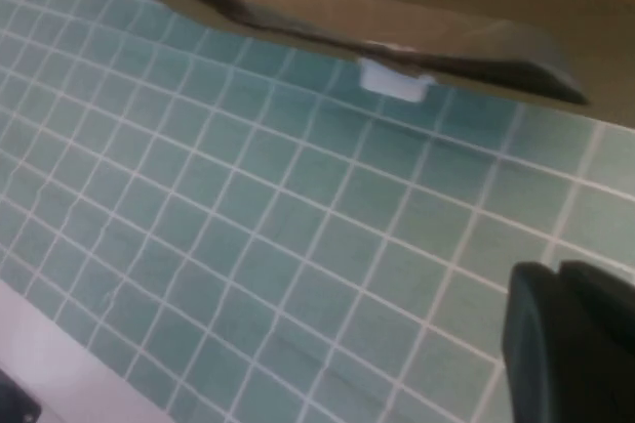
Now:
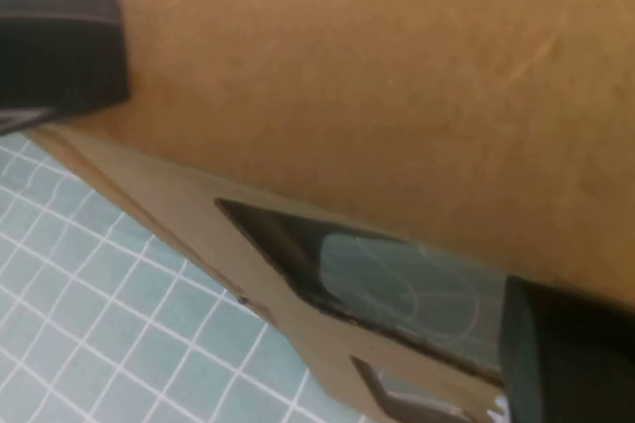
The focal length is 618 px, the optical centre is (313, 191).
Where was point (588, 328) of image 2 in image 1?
on the gripper
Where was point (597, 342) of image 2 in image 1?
on the gripper
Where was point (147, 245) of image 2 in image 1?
out of view
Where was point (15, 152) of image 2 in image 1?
out of view
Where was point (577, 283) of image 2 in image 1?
on the gripper
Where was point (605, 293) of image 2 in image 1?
on the gripper
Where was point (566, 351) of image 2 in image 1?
on the gripper
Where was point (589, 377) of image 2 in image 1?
on the gripper
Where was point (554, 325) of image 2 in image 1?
on the gripper
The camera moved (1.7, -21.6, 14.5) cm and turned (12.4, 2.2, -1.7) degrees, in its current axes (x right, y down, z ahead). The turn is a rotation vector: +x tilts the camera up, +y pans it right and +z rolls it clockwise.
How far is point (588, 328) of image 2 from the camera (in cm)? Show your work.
Same point in image 1: it moves with the camera, so can't triangulate
Depth by eye: about 8.1 cm
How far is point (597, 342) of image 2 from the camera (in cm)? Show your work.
Same point in image 1: it moves with the camera, so can't triangulate
Depth by eye: about 7.7 cm
